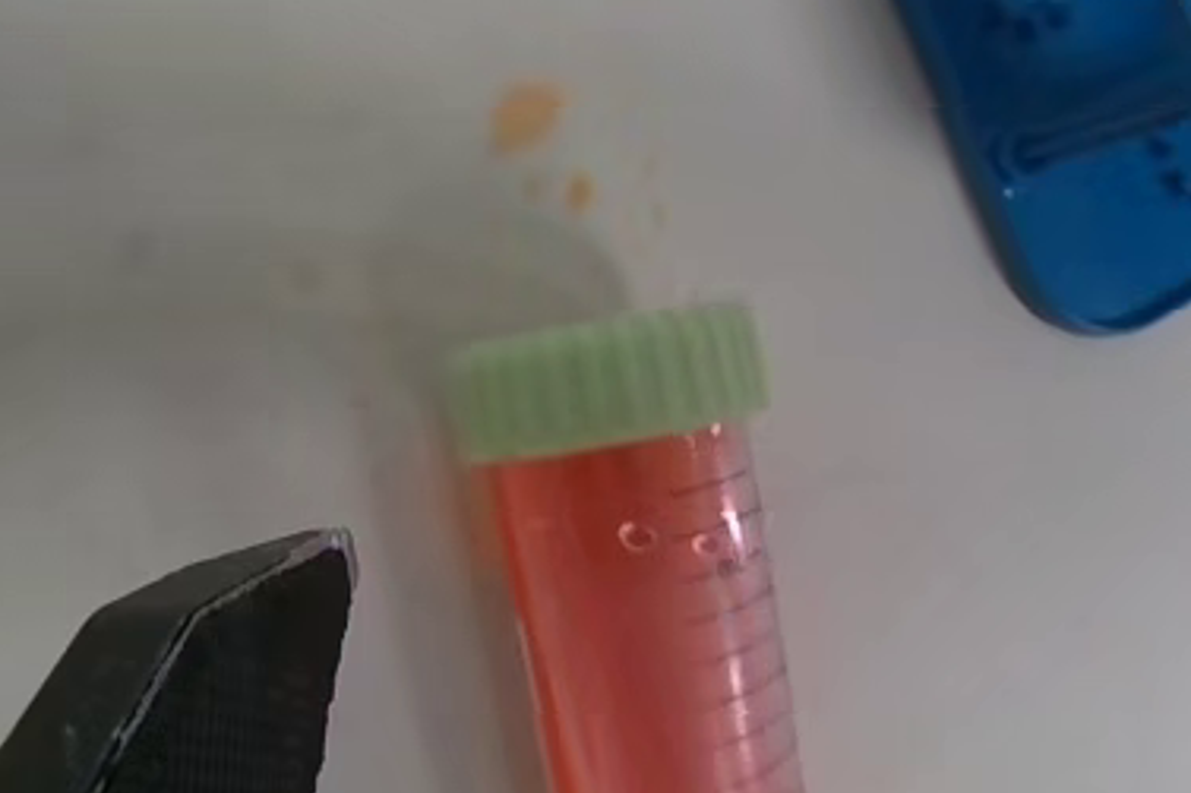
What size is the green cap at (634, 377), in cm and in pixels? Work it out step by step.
Actual span ≈ 3.2 cm
Endpoints: (451, 411), (759, 355)
Apparent span = √((759 − 451)² + (411 − 355)²) = 313 px
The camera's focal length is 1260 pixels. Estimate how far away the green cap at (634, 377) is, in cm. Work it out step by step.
Distance from the camera = focal length × actual span / apparent span = 1260 × 3.2 / 313 = 12.9 cm
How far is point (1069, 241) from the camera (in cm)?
16.8
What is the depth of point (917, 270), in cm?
16.4
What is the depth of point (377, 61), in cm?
13.8
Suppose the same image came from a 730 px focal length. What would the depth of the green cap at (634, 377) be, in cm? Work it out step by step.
Distance from the camera = focal length × actual span / apparent span = 730 × 3.2 / 313 = 7.5 cm
